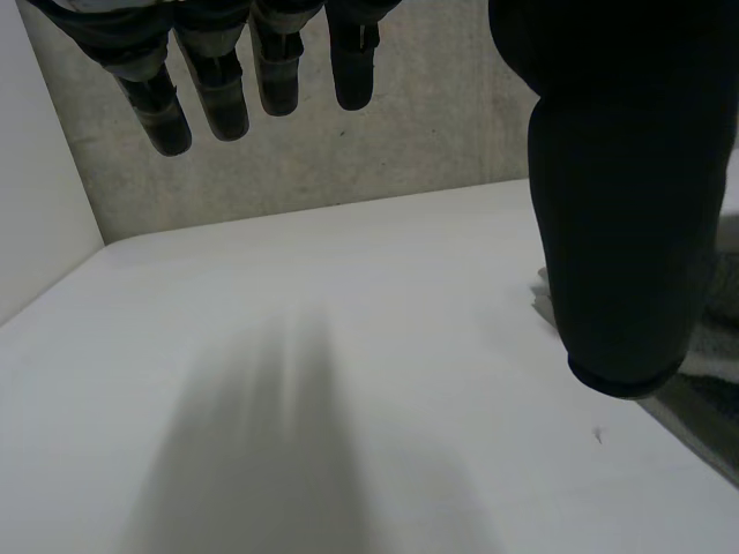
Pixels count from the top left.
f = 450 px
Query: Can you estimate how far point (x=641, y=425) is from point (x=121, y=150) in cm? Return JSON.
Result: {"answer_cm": 65.6}
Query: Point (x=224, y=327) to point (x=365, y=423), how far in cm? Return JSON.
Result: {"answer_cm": 16.3}
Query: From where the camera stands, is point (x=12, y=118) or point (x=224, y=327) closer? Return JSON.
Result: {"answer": "point (x=224, y=327)"}
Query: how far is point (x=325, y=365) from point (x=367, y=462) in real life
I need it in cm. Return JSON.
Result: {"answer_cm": 8.6}
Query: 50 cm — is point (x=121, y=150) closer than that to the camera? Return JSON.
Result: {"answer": false}
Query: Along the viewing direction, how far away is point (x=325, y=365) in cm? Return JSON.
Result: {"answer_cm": 28.1}
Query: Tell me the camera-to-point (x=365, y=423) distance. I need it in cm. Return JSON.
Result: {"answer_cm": 22.9}
